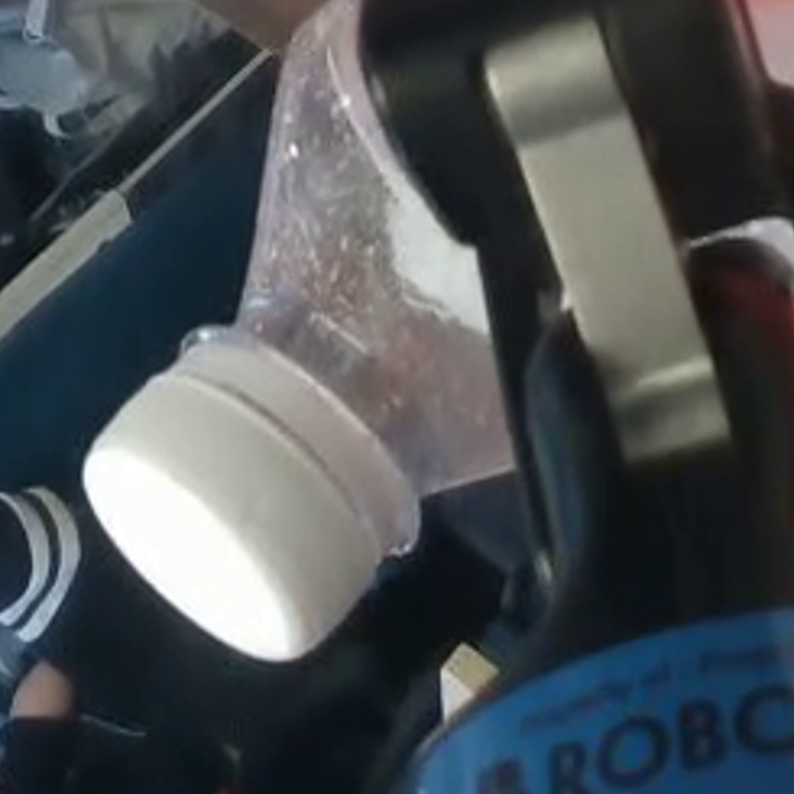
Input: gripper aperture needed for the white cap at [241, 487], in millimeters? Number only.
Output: 35
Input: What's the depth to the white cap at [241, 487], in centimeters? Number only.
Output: 21.9
